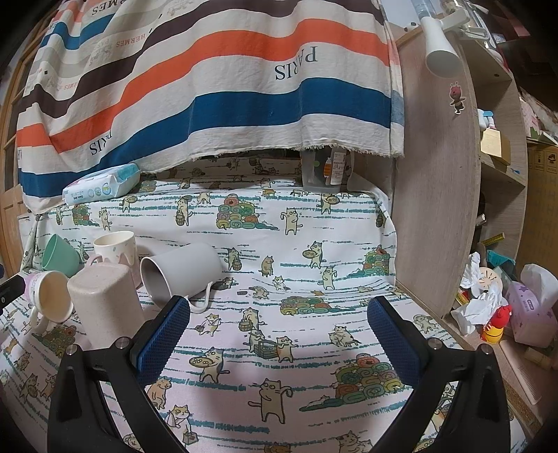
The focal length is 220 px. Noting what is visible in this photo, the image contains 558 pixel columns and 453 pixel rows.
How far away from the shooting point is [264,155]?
0.51m

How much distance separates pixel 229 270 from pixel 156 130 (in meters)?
0.33

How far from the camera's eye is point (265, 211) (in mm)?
381

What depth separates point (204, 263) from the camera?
1.008ft

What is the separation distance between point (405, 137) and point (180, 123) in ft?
1.42

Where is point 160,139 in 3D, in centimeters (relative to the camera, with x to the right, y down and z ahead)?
(-24.9, -20.0, 36.7)

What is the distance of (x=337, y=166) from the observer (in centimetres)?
36.2

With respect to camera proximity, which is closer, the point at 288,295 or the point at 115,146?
the point at 288,295

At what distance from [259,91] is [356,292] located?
0.41m

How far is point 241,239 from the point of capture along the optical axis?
38.8 cm

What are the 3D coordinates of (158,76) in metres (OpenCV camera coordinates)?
(-0.253, -0.336, 0.304)

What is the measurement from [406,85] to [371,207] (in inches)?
10.38

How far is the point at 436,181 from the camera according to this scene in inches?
10.36

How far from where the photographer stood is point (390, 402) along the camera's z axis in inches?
5.35

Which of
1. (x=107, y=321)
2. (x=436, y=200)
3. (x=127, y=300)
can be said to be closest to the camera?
(x=107, y=321)

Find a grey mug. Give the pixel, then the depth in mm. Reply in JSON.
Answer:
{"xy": [181, 272], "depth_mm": 268}

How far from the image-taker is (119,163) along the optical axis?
1.333 ft

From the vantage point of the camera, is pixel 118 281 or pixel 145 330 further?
pixel 118 281
